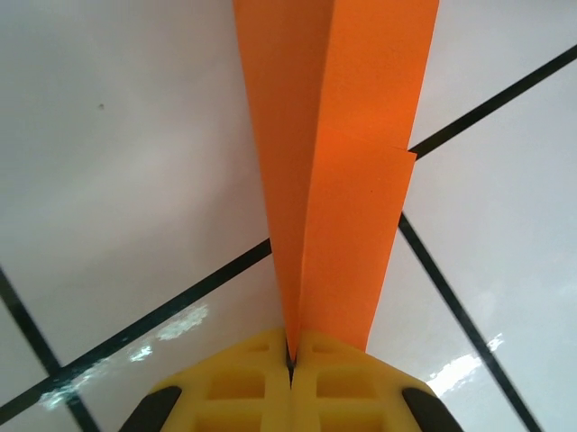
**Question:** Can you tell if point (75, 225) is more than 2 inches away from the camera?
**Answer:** yes

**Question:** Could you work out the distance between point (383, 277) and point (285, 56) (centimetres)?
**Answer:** 6.8 centimetres

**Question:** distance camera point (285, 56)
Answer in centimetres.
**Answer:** 9.8 centimetres

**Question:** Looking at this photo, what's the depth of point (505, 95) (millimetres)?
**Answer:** 111 millimetres

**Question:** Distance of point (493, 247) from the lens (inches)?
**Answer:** 4.2 inches

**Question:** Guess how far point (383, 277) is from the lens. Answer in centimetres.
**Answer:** 10.1 centimetres

